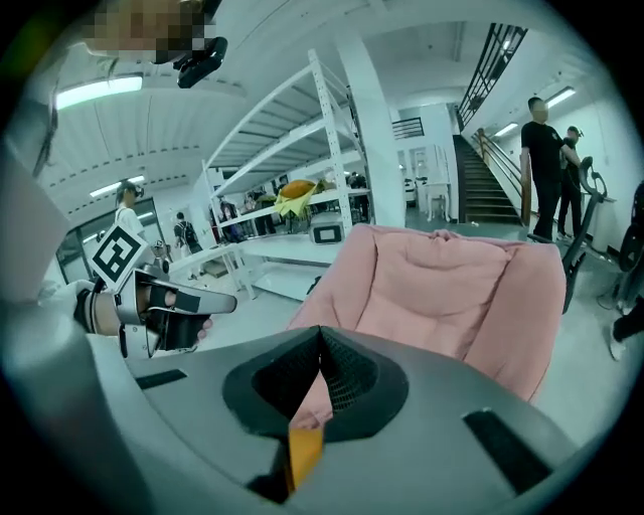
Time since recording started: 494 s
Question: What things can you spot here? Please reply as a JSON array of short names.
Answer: ["pink padded seat", "gripper", "white metal shelves", "staircase", "people", "black-and-white square marker", "ceiling lights", "yellow-green cloth"]

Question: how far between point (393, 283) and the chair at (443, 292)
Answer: ~5.6 inches

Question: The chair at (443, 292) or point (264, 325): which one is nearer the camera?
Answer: the chair at (443, 292)

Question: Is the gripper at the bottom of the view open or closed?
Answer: Partly open

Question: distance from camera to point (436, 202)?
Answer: ~95.4 inches

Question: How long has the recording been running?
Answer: The recording has been running for 494 seconds.

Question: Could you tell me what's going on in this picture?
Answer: A wide-angle camera above a gripper looks out over a bright indoor space with a pink padded seat in front, white metal shelving behind it, a staircase, and several people standing around.

